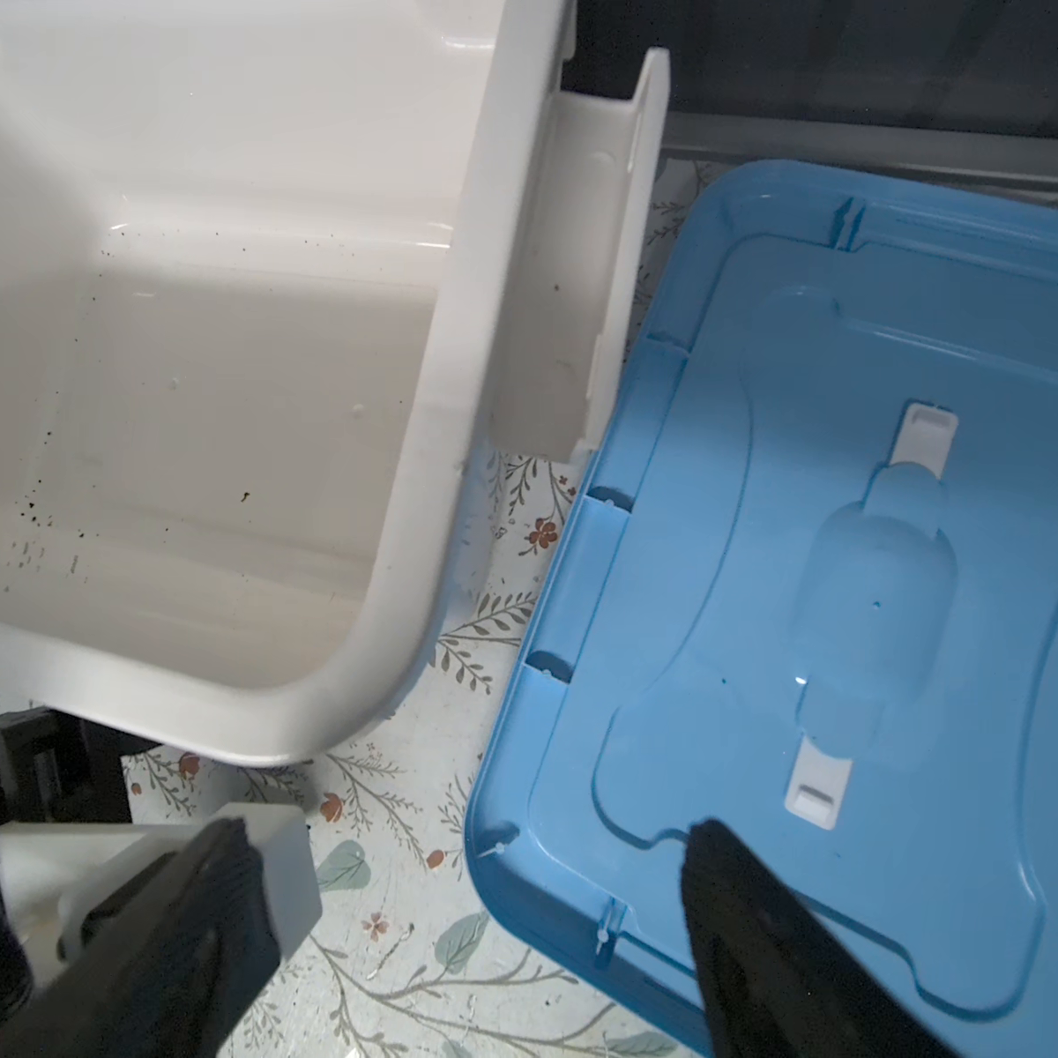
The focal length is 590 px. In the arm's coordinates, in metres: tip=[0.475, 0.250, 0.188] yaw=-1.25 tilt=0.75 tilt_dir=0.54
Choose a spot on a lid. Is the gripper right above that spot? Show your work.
Lid: at (930, 607)
Going straight down, the gripper lands at: (542, 746)
Offset right in the picture ≈ 0.156 m
Offset up in the picture ≈ 0.049 m
Picture right, in the arm's axes = (cos(yaw), sin(yaw)) = (cos(-1.25), sin(-1.25)) = (0.315, -0.949)
Picture up, in the arm's axes = (-sin(yaw), cos(yaw)) = (0.949, 0.315)
Move = offset right · picture right + offset up · picture up = 0.156 · (0.315, -0.949) + 0.049 · (0.949, 0.315) = (0.096, -0.133) m
Goal = tip + move = (0.475, 0.250) + (0.096, -0.133) = (0.571, 0.117) m
Distance to move = √(0.096² + (-0.133)²) = 0.164 m
Lined up (within 0.02 m)? 0.164 ≥ 0.02, so no
